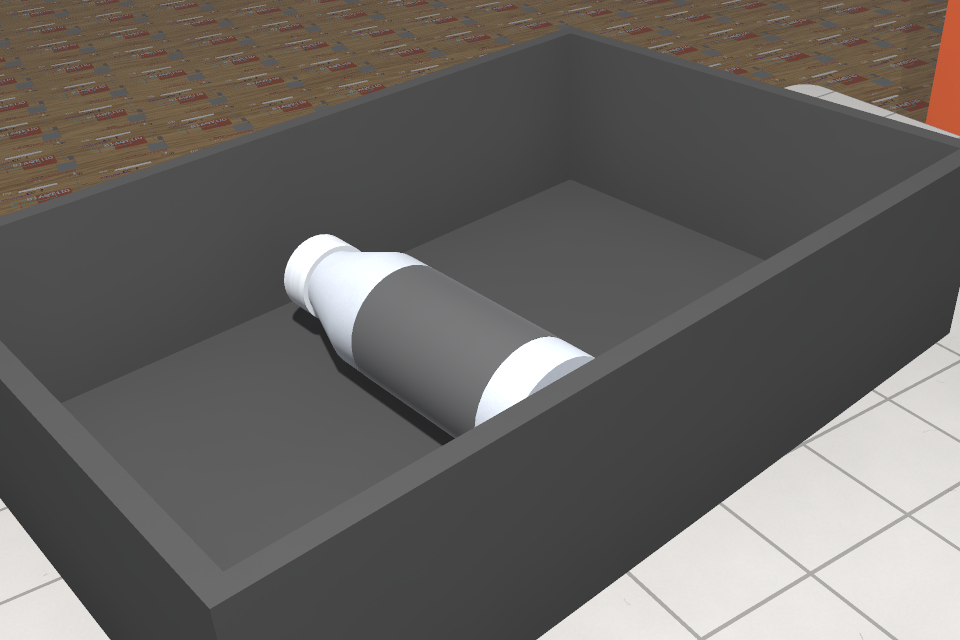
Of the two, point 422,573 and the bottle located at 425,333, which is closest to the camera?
point 422,573
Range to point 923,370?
39.4 centimeters
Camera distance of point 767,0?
317.3 centimeters
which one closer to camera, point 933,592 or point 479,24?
point 933,592
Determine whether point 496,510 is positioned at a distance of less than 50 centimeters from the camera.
yes
